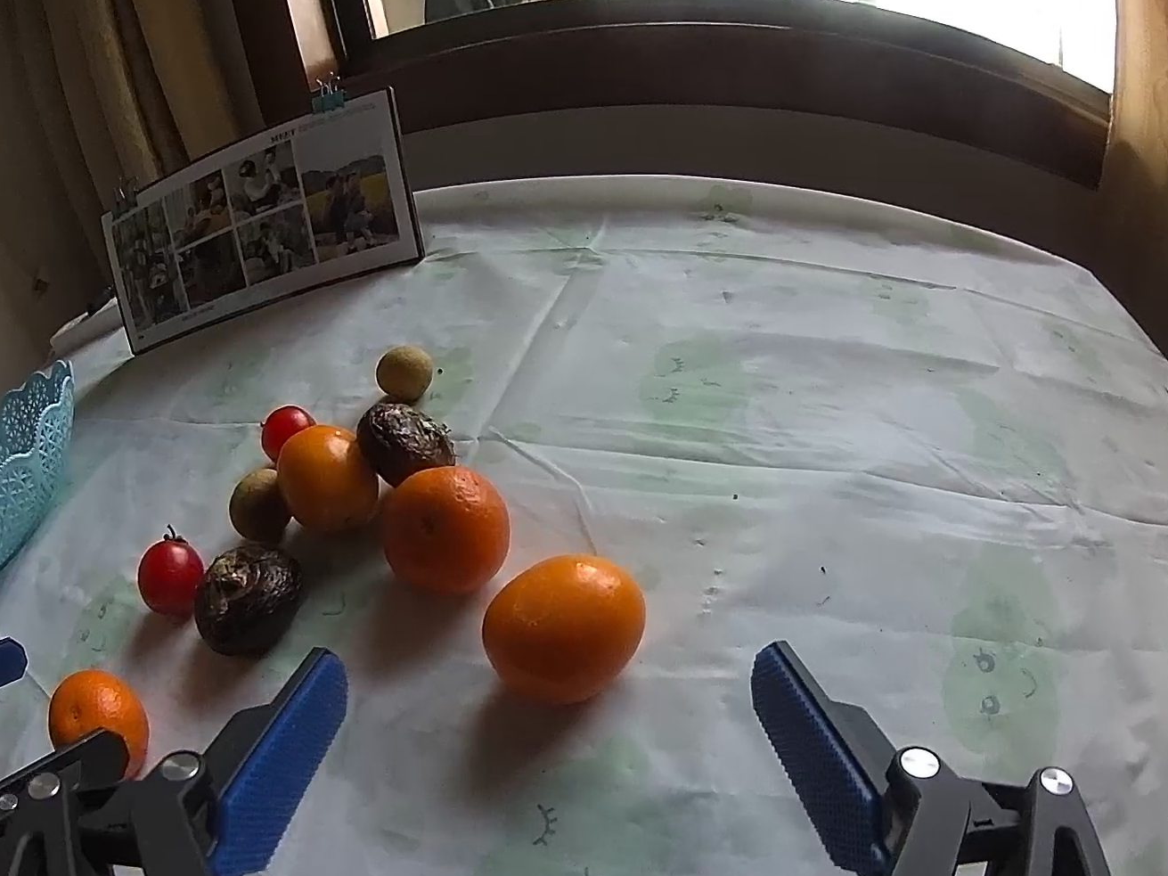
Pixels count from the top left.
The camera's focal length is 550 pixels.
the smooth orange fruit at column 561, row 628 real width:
4.0 centimetres
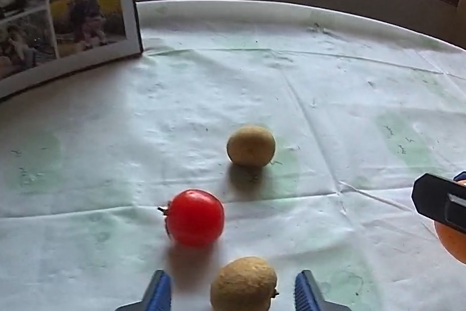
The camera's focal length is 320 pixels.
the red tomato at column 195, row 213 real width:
2.7 centimetres
